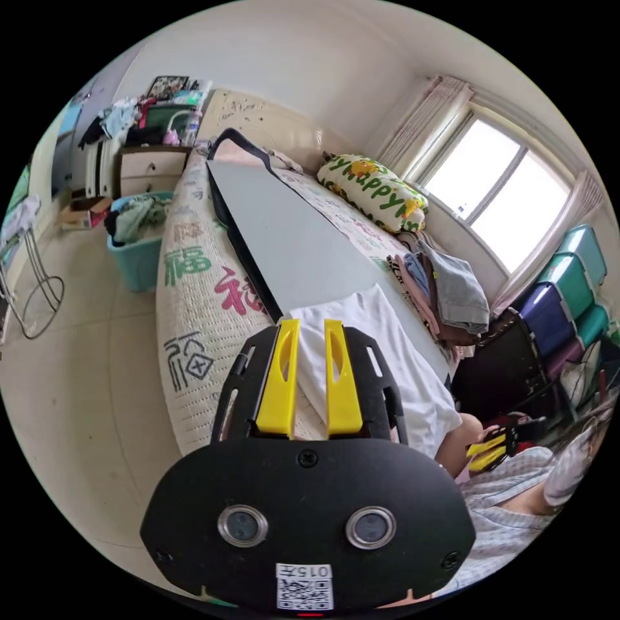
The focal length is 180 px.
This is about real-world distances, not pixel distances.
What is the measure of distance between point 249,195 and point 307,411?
2.224 feet

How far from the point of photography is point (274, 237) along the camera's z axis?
1.369ft

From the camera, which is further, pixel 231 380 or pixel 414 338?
pixel 414 338

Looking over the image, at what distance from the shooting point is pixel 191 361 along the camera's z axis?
7.40 inches

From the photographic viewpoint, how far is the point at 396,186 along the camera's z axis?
3.750ft

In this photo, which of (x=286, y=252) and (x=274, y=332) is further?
(x=286, y=252)

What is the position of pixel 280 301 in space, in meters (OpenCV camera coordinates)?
(-0.051, -0.022, 0.291)

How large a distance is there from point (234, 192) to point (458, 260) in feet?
3.178

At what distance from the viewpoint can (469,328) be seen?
0.528 metres

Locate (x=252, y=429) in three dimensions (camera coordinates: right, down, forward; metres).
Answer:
(-0.023, 0.044, 0.060)

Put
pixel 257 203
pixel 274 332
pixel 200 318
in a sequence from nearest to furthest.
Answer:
pixel 274 332 → pixel 200 318 → pixel 257 203

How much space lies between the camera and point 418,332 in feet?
1.575

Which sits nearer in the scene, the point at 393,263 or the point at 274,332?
the point at 274,332

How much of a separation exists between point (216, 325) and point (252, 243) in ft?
0.712

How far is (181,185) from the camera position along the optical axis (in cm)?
46.7

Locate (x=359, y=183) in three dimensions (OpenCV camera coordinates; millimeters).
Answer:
(396, -1108, 1250)

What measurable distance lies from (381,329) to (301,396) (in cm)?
18.9

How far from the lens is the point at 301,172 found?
4.421ft

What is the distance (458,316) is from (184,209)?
3.052 feet

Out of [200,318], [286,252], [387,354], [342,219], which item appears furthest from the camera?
[342,219]

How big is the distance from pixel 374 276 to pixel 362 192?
3.833ft

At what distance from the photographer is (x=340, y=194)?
1.406 meters

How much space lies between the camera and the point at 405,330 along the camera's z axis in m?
0.439
